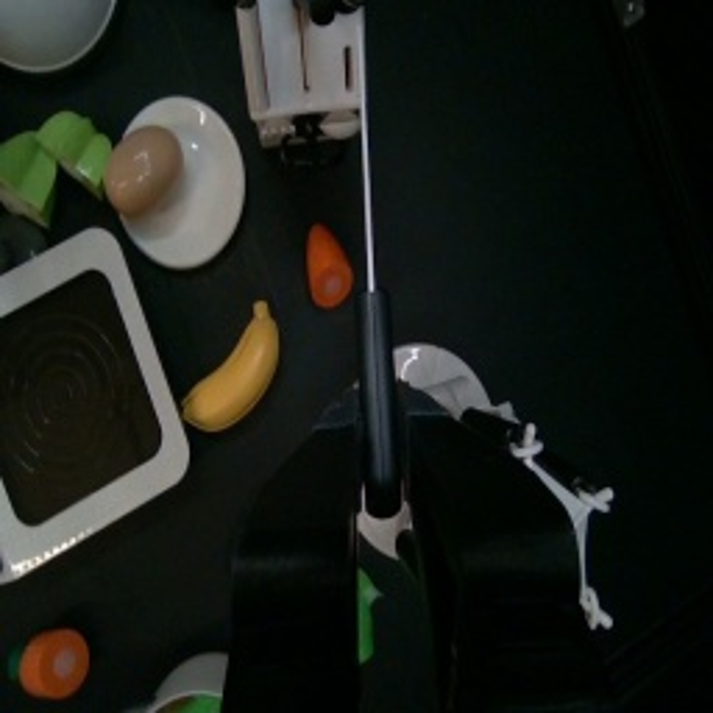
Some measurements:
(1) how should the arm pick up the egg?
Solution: Close gently around its sides so it doesn't roll off the plate.
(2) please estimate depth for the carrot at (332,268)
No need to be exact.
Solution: 0.33 meters
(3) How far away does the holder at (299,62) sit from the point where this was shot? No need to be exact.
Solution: 0.26 meters
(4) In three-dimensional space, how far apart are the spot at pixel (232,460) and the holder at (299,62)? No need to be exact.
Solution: 0.23 meters
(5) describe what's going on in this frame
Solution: A black gripper is holding a thin tool with a black handle over a dark surface. Toy-looking food is scattered around, including a banana, a brown egg and orange carrot pieces. There's also a white plate, a square grey-framed appliance on the left and a white slotted holder at the top.
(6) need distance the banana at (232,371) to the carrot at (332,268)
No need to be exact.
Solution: 0.09 meters
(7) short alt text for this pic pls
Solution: Gripper holding a thin tool among play food
